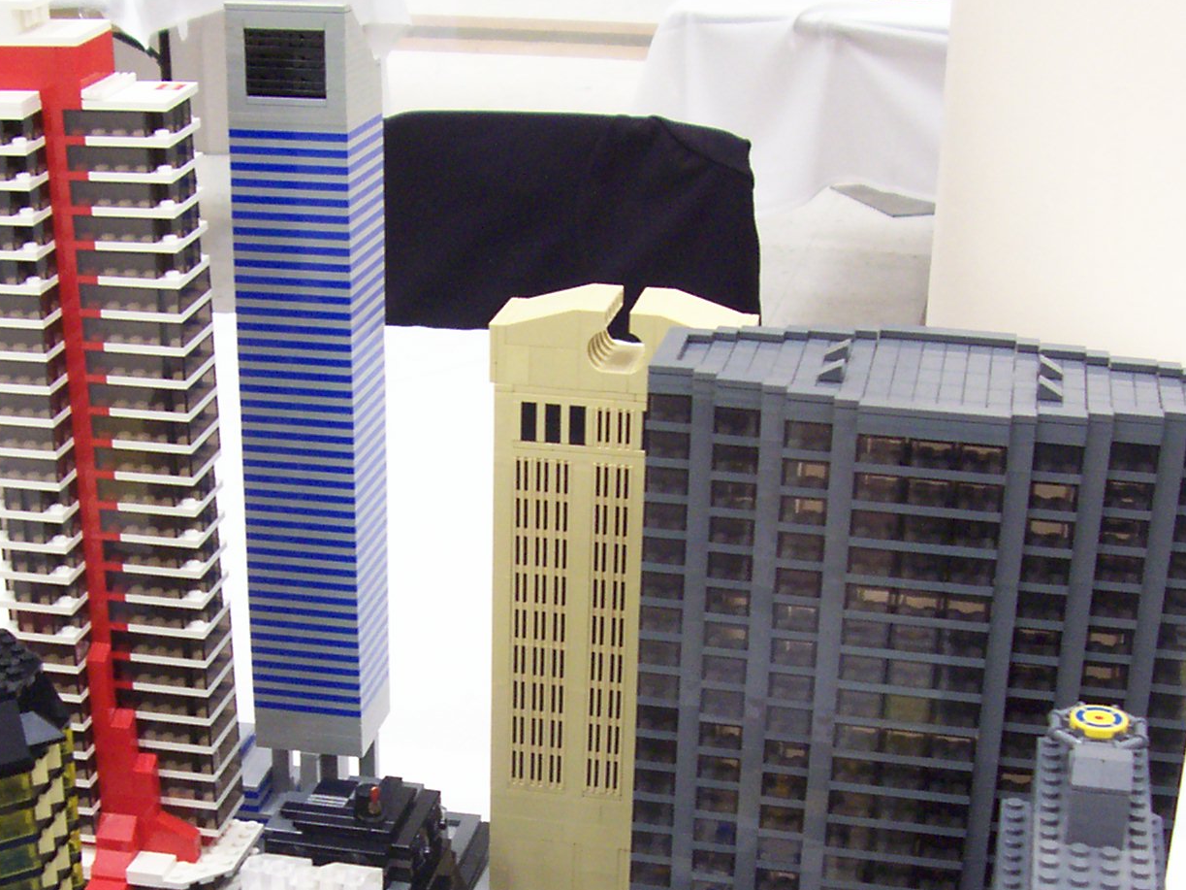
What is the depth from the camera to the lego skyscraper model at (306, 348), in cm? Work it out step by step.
Edge pixels: (301, 5), (321, 773)
Actual size parallel to the image plane ≈ 32.1 cm
Apparent size = √((321 - 301)² + (773 - 5)²) = 768 px
Focal length ≈ 2190 px
Depth = focal length × actual size / apparent size = 2190 × 32.1 / 768 = 91.5 cm
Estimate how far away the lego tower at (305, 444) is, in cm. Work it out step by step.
Edge pixels: (300, 5), (330, 776)
Actual size parallel to the image plane ≈ 32.3 cm
Apparent size = √((330 - 300)² + (776 - 5)²) = 772 px
Depth = focal length × actual size / apparent size = 2190 × 32.3 / 772 = 91.6 cm
